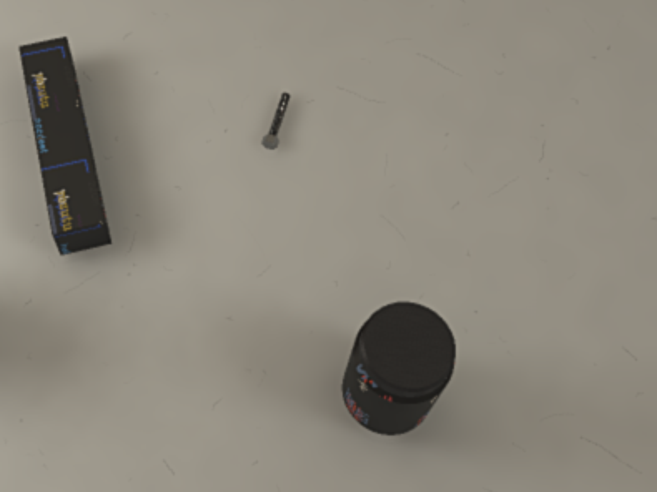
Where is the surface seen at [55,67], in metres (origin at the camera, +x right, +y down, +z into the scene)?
(-0.235, -0.154, 0.764)

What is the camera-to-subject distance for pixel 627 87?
84.9 cm

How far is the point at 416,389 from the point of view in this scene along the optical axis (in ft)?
1.97

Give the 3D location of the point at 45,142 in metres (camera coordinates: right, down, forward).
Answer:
(-0.233, -0.085, 0.732)

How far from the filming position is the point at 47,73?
76.0cm

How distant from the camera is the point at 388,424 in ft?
2.18

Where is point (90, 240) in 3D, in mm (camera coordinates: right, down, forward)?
(-192, -4, 724)

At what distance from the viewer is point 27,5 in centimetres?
83.9

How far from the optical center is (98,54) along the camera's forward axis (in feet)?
2.69

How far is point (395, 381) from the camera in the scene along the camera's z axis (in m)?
0.60

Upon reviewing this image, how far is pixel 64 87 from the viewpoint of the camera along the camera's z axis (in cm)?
75.6

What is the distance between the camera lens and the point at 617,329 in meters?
0.75
